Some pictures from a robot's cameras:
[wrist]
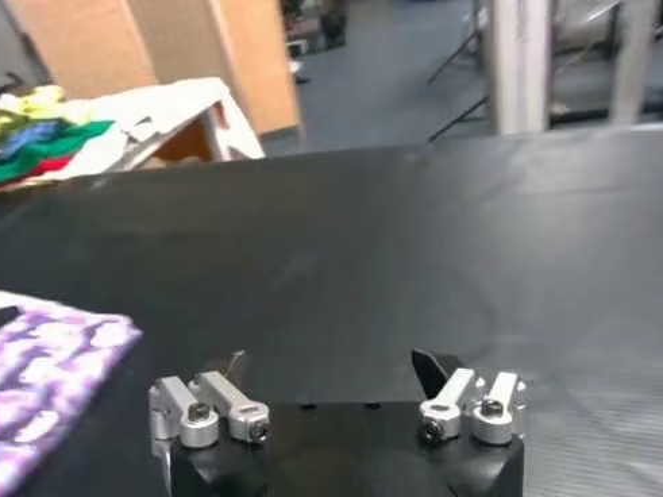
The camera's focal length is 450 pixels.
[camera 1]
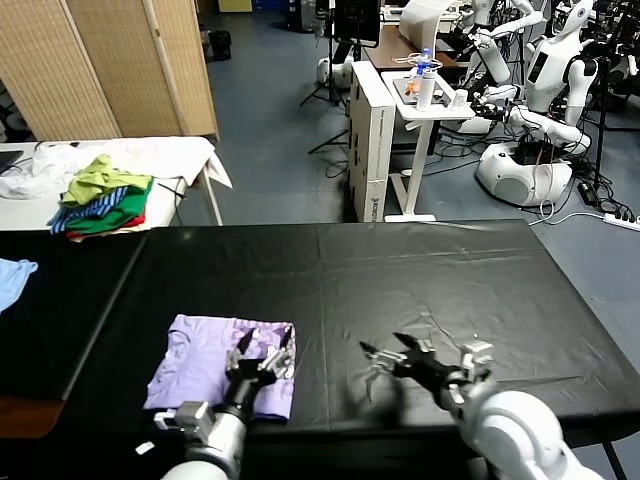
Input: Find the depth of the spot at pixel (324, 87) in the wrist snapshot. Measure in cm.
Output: 368.8
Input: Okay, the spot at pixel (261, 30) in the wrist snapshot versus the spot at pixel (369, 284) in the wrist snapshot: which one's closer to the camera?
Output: spot at pixel (369, 284) in the wrist snapshot
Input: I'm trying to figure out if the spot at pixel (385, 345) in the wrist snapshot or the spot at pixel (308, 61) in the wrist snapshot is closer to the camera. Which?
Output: spot at pixel (385, 345) in the wrist snapshot
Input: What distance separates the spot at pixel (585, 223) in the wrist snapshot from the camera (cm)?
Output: 40.3
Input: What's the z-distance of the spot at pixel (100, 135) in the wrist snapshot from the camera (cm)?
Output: 99.0
